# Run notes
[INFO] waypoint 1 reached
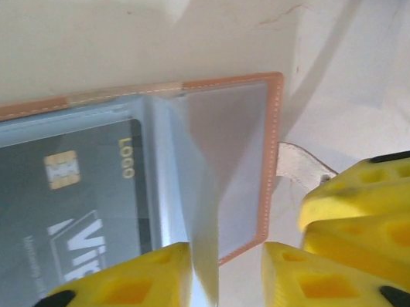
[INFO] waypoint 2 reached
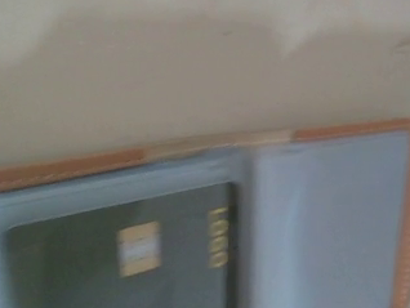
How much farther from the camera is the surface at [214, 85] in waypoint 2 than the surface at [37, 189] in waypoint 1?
3.6 cm.
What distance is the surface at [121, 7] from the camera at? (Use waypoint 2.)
Roughly 11.1 cm.
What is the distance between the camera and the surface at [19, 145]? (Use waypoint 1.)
Roughly 8.4 cm.
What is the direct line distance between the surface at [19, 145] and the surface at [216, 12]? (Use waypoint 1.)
Roughly 8.9 cm.
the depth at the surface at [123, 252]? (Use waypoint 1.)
Roughly 11.8 cm.
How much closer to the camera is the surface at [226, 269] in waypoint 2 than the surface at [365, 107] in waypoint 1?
13.3 cm.
